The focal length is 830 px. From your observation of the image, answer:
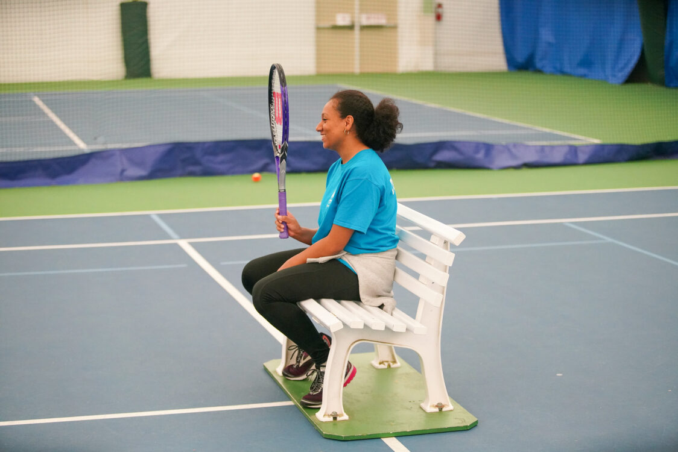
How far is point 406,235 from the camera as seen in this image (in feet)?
14.5

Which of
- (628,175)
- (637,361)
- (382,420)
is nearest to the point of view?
(382,420)

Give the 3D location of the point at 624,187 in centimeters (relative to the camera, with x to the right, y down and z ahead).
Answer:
(323, -43, 946)

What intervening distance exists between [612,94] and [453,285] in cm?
1367

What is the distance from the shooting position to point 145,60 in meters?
22.5

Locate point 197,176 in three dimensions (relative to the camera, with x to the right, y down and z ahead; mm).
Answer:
(-1728, -601, 10195)

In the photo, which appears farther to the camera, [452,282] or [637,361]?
[452,282]

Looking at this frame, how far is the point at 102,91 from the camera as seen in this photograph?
1931cm

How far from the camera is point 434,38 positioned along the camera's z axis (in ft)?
79.3

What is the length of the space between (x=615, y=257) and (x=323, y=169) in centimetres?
449

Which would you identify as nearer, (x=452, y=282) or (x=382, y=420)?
(x=382, y=420)

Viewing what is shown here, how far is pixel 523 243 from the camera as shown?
7.12 meters

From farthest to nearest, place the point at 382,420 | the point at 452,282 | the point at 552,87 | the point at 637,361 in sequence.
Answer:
the point at 552,87, the point at 452,282, the point at 637,361, the point at 382,420

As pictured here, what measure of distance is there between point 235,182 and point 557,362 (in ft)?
19.3

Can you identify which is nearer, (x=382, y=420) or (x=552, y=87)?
(x=382, y=420)

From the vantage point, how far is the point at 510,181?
390 inches

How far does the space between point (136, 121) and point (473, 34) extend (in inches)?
503

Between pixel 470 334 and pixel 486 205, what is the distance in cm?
366

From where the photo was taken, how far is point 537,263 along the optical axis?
6.54 metres

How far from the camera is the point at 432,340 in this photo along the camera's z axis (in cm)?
397

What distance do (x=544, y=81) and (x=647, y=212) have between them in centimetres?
1388

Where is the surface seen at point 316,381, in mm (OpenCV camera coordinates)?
(-110, 758, 4055)

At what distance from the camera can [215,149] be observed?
1022cm
